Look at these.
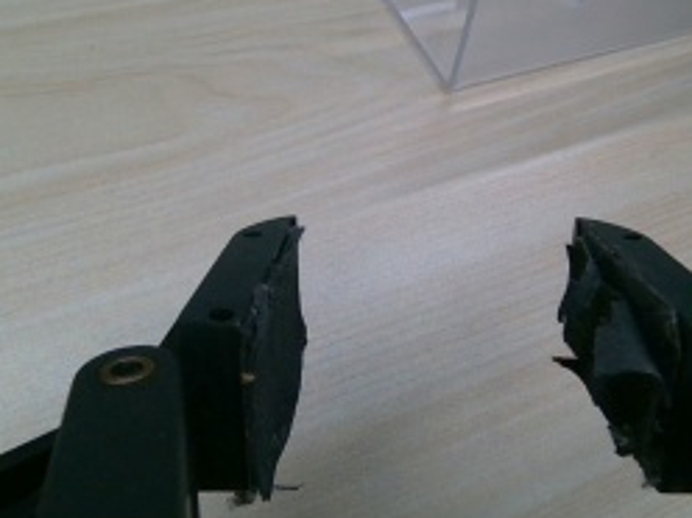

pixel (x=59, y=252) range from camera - 162 mm.
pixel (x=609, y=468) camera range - 139 mm.
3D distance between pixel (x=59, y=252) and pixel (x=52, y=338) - 24 mm.
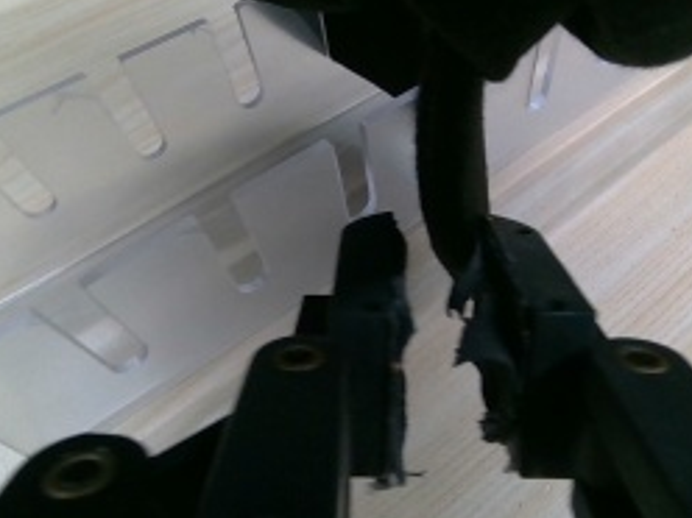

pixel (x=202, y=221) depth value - 146 mm.
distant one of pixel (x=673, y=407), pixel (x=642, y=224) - Pixel (x=642, y=224).
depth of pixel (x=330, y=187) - 167 mm.
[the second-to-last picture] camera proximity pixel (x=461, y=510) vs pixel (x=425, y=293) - Pixel (x=461, y=510).
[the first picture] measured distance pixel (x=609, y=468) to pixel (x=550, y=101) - 120 mm.
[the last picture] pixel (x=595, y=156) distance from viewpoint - 237 mm.
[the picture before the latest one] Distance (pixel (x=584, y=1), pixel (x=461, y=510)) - 153 mm.
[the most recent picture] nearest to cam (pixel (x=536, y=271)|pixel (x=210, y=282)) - Pixel (x=536, y=271).
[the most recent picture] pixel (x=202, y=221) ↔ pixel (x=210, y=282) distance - 26 mm.
